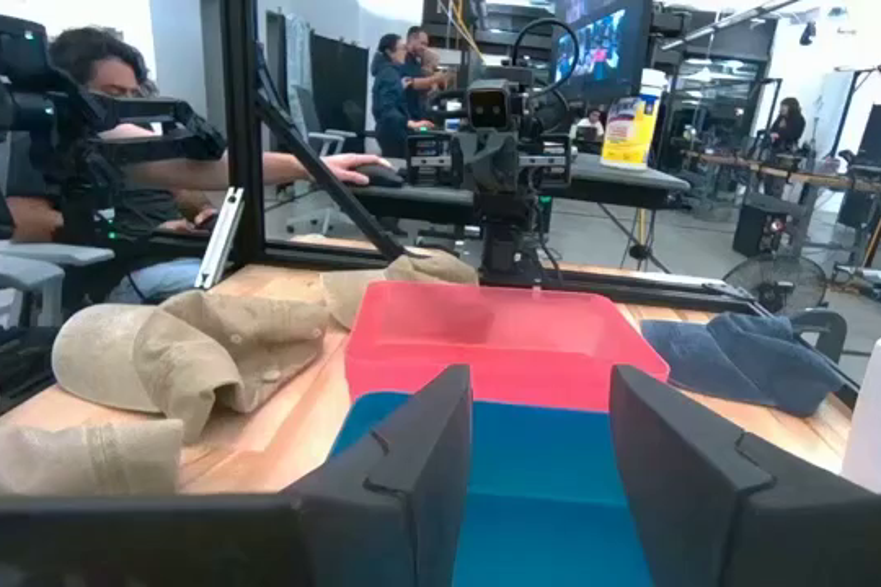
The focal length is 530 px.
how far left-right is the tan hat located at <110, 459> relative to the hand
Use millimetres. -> Close to 225 millimetres to the left.
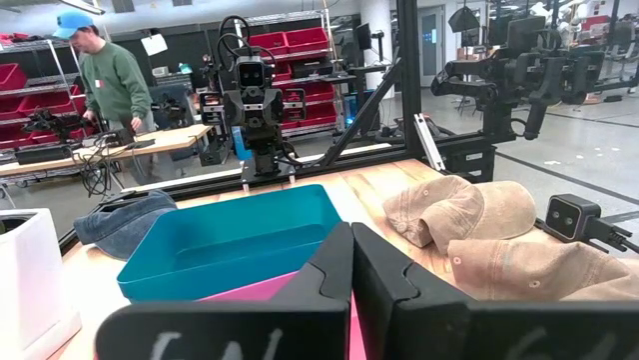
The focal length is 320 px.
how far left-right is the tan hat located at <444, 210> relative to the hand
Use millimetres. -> Close to 141 millimetres to the right.
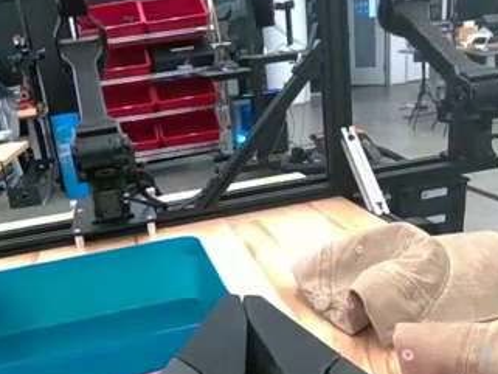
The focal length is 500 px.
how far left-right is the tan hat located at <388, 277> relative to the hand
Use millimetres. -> Close to 141 millimetres to the right.
